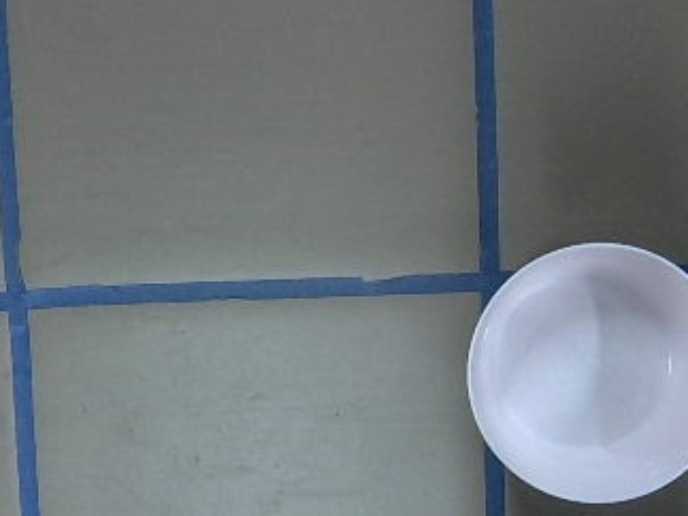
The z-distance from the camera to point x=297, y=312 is 50 centimeters.
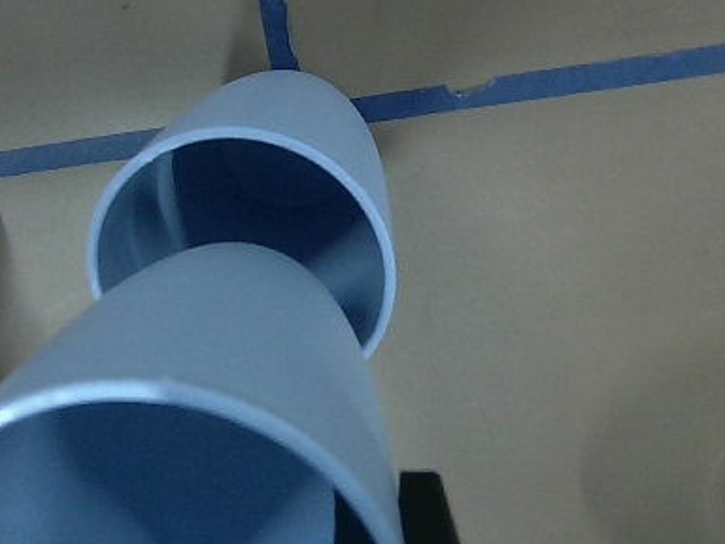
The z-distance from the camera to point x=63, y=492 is 18 centimeters.
